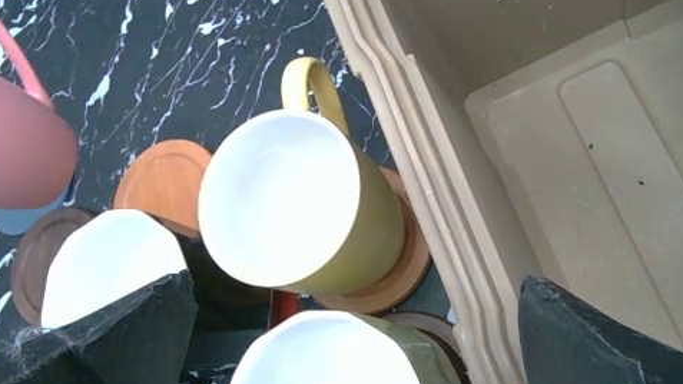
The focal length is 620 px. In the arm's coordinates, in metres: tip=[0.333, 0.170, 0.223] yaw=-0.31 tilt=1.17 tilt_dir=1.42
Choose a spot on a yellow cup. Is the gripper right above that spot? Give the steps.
Yellow cup: pixel (299, 215)
Spot straight below the gripper: (496, 343)
Gap right in the image ≈ -0.066 m
Gap up in the image ≈ 0.050 m
Image right, in the arm's axes = (cos(yaw), sin(yaw)) = (cos(-0.31), sin(-0.31)) = (0.952, -0.305)
Image up, in the arm's axes = (-sin(yaw), cos(yaw)) = (0.305, 0.952)
Move = gap right * image right + gap up * image up = -0.066 * (0.952, -0.305) + 0.050 * (0.305, 0.952) = (-0.048, 0.068) m
New position = tip + move = (0.333, 0.170) + (-0.048, 0.068) = (0.285, 0.238) m
Length of the move = sqrt((-0.048)^2 + 0.068^2) = 0.083 m
Lined up (within 0.02 m)? 0.083 >= 0.02, so no
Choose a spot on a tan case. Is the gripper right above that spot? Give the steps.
Tan case: pixel (679, 93)
Spot straight below the gripper: (496, 343)
Gap right in the image ≈ 0.106 m
Gap up in the image ≈ 0.126 m
Image right, in the arm's axes = (cos(yaw), sin(yaw)) = (cos(-0.31), sin(-0.31)) = (0.952, -0.305)
Image up, in the arm's axes = (-sin(yaw), cos(yaw)) = (0.305, 0.952)
Move = gap right * image right + gap up * image up = 0.106 * (0.952, -0.305) + 0.126 * (0.305, 0.952) = (0.139, 0.088) m
New position = tip + move = (0.333, 0.170) + (0.139, 0.088) = (0.472, 0.258) m
Length of the move = sqrt(0.139^2 + 0.088^2) = 0.165 m
Lined up (within 0.02 m)? 0.165 >= 0.02, so no
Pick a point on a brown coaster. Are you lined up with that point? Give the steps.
Brown coaster: pixel (39, 241)
Spot straight below the gripper: (496, 343)
Gap right in the image ≈ -0.328 m
Gap up in the image ≈ 0.083 m
Image right, in the arm's axes = (cos(yaw), sin(yaw)) = (cos(-0.31), sin(-0.31)) = (0.952, -0.305)
Image up, in the arm's axes = (-sin(yaw), cos(yaw)) = (0.305, 0.952)
Move = gap right * image right + gap up * image up = -0.328 * (0.952, -0.305) + 0.083 * (0.305, 0.952) = (-0.287, 0.179) m
New position = tip + move = (0.333, 0.170) + (-0.287, 0.179) = (0.046, 0.349) m
Length of the move = sqrt((-0.287)^2 + 0.179^2) = 0.338 m
Lined up (within 0.02 m)? 0.338 >= 0.02, so no
